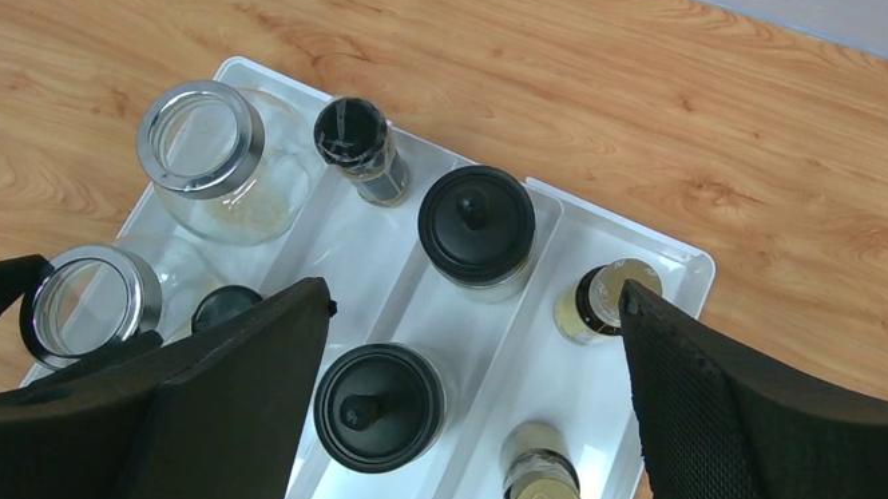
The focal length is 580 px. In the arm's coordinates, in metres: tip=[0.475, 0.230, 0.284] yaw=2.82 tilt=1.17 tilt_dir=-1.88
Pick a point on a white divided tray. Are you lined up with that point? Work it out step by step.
White divided tray: at (526, 376)
Spot straight below the gripper: (493, 355)
Offset right in the image ≈ 0.021 m
Offset up in the image ≈ -0.012 m
Image right, in the arm's axes = (cos(yaw), sin(yaw)) = (cos(2.82), sin(2.82)) = (-0.949, 0.316)
Image up, in the arm's axes = (-sin(yaw), cos(yaw)) = (-0.316, -0.949)
Move = offset right · image right + offset up · image up = 0.021 · (-0.949, 0.316) + (-0.012) · (-0.316, -0.949) = (-0.016, 0.018) m
Target = tip + move = (0.475, 0.230) + (-0.016, 0.018) = (0.459, 0.248) m
Distance to move = √((-0.016)² + 0.018²) = 0.024 m
Lined up (within 0.02 m)? 0.024 ≥ 0.02, so no
